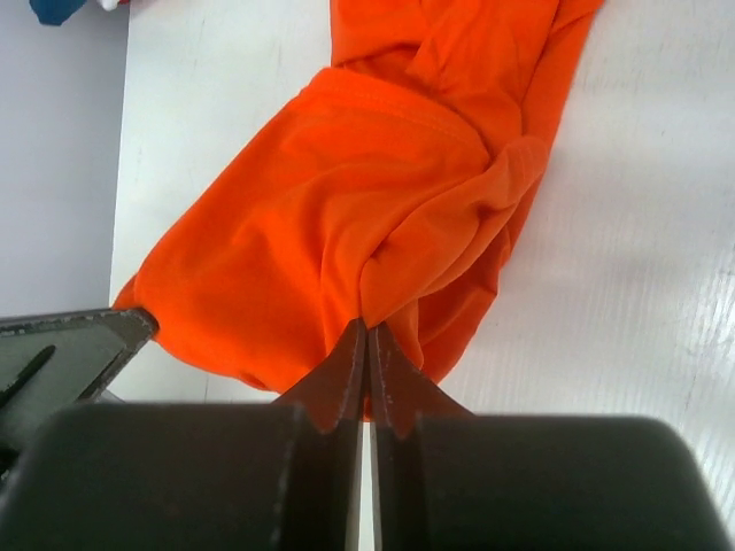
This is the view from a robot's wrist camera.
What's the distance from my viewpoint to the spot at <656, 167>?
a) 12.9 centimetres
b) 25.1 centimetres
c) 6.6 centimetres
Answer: b) 25.1 centimetres
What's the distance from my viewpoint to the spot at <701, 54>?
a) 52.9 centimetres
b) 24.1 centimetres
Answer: b) 24.1 centimetres
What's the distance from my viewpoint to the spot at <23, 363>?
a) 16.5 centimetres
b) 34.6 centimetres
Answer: a) 16.5 centimetres
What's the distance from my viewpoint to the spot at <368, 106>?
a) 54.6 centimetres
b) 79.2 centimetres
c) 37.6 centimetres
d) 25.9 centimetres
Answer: d) 25.9 centimetres
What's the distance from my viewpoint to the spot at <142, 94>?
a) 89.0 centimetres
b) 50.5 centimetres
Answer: b) 50.5 centimetres
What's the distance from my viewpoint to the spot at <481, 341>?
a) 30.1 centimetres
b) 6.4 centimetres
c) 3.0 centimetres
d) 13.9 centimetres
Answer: a) 30.1 centimetres
